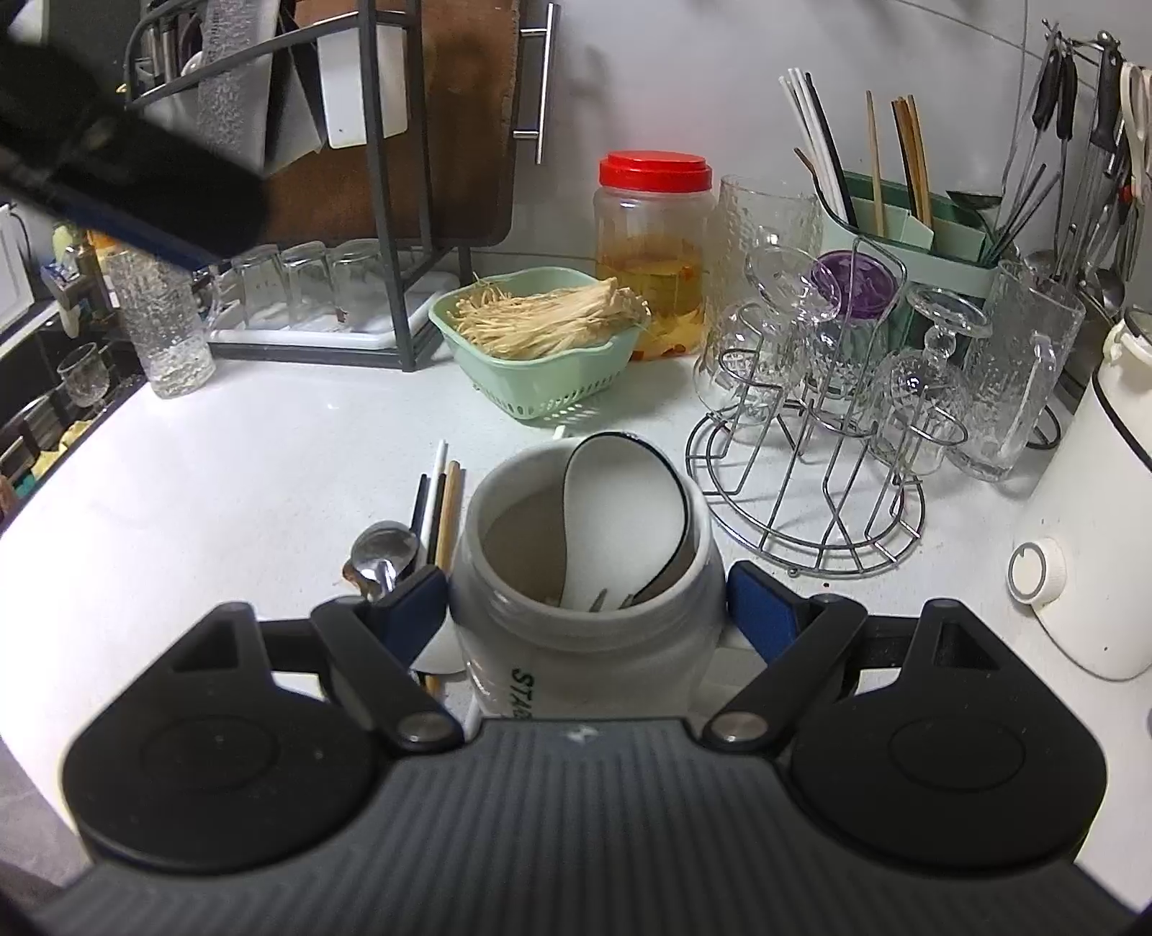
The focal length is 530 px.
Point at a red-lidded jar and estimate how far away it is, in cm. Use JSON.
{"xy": [654, 203], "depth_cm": 37.4}
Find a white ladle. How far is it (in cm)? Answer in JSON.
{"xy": [626, 505], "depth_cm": 13.6}
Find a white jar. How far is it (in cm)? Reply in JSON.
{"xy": [538, 661], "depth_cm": 10.5}
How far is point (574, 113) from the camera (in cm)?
42.1
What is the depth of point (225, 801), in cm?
3.5
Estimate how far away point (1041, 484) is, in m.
0.26
